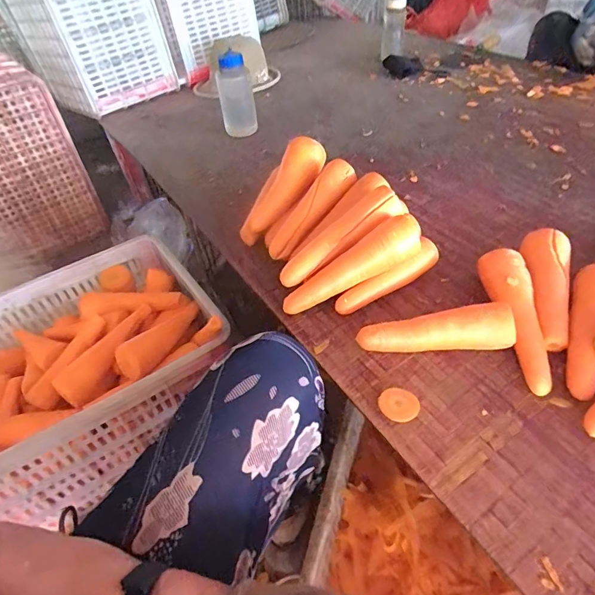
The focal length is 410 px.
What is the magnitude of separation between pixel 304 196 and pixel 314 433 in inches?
14.88

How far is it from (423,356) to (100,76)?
121.7 cm

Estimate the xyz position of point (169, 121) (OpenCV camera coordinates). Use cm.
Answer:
(-35.9, -49.1, 114.3)

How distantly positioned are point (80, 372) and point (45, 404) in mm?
79

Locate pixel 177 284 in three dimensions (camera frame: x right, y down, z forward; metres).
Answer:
(-0.226, -0.024, 0.769)

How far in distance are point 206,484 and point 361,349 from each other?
249 millimetres

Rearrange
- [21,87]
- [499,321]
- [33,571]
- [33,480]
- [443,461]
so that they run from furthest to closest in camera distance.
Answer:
[21,87]
[33,480]
[499,321]
[443,461]
[33,571]

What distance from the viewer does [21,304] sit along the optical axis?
2.537 feet

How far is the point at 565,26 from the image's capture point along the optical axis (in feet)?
3.85

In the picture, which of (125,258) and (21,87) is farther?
(21,87)

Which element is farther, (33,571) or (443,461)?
(443,461)

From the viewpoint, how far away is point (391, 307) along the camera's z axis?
0.56m

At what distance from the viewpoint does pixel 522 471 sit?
40.8 cm

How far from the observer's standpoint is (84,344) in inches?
27.44

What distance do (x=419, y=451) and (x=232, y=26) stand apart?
53.71 inches

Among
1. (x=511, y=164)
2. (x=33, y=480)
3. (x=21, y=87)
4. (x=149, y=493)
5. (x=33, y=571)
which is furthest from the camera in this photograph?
(x=21, y=87)

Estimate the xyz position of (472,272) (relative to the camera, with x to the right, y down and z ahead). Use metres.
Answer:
(0.263, -0.037, 0.613)

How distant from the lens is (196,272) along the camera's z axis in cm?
113.8

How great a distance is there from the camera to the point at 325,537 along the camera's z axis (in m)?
0.46

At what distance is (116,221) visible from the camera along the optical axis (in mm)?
1316

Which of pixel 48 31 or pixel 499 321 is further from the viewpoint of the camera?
pixel 48 31

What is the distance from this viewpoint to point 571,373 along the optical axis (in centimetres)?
46.1

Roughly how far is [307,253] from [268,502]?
322 mm
